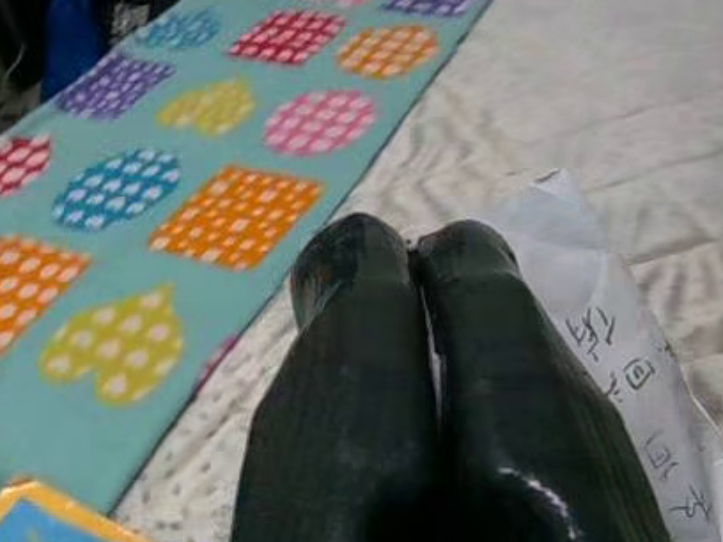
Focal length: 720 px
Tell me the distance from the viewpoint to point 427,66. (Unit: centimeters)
84.6 centimeters.

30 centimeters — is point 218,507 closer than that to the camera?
Nope.

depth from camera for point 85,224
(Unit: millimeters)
724 millimeters.

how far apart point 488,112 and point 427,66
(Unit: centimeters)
12.7 centimeters.

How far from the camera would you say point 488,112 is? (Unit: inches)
30.0 inches.

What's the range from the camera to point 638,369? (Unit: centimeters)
11.3 centimeters.

